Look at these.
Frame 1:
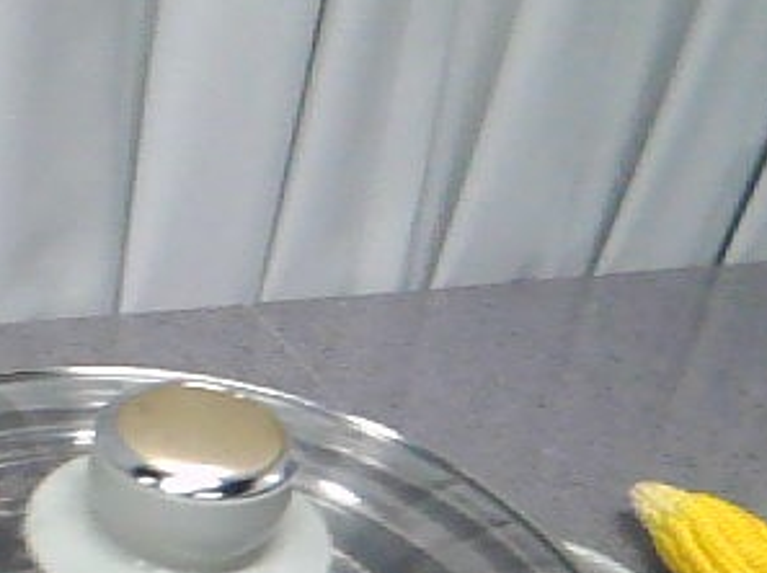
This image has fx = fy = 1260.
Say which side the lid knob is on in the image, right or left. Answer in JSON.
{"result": "left"}
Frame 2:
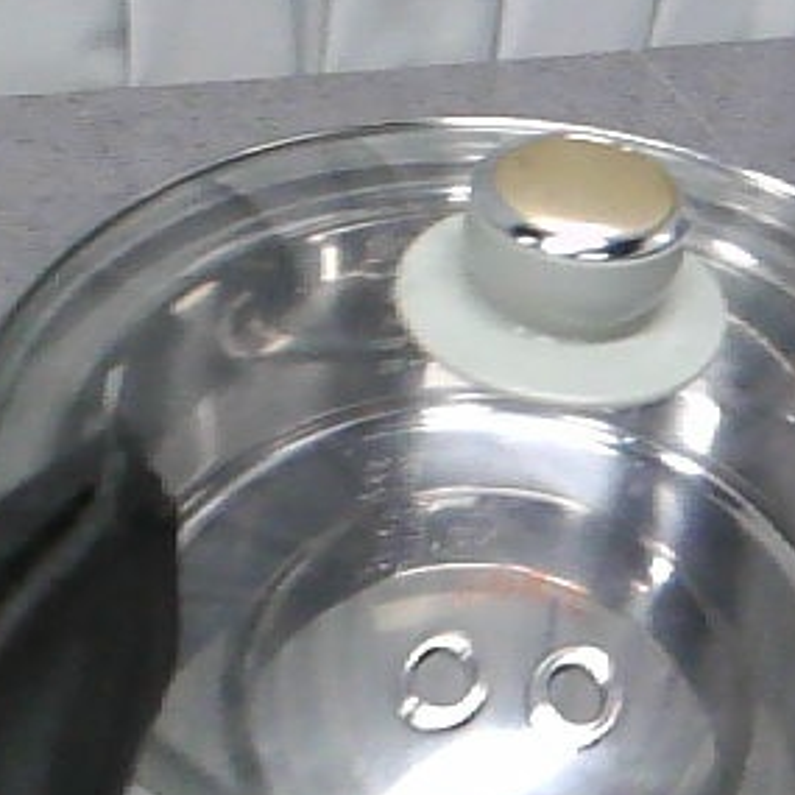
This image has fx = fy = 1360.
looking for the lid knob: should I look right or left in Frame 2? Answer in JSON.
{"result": "right"}
